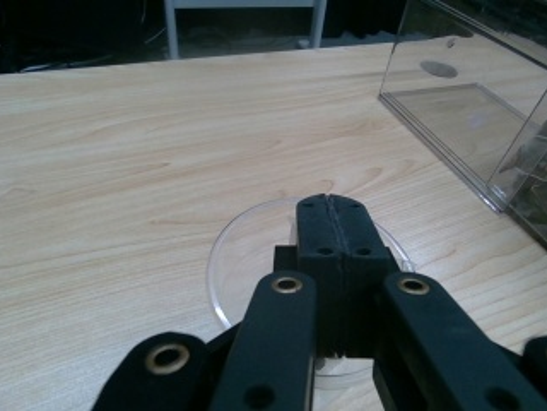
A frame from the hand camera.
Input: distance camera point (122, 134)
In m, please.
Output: Approximately 0.318 meters.
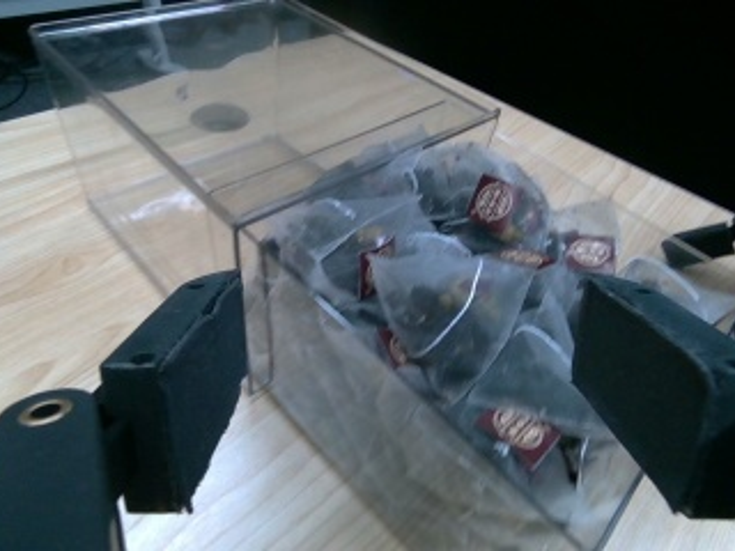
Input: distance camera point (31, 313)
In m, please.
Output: Approximately 0.261 meters.
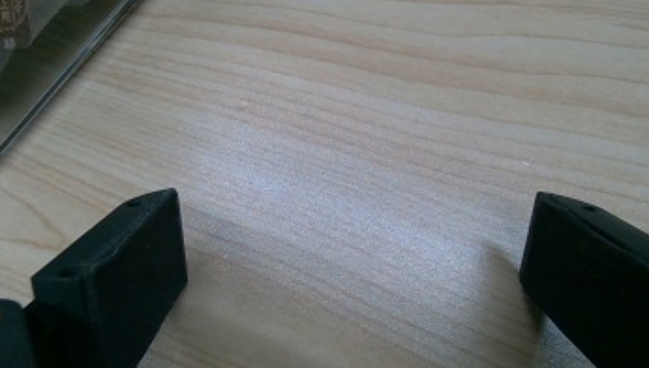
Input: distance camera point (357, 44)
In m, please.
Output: Approximately 0.135 meters.
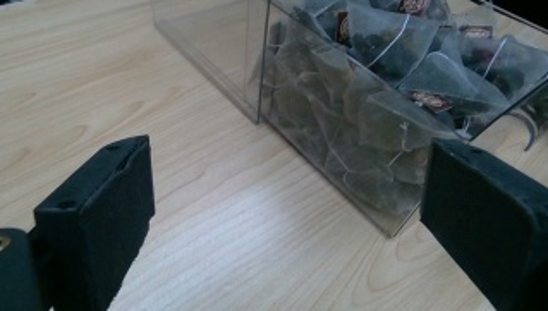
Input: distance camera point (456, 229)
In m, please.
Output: Approximately 0.087 meters.
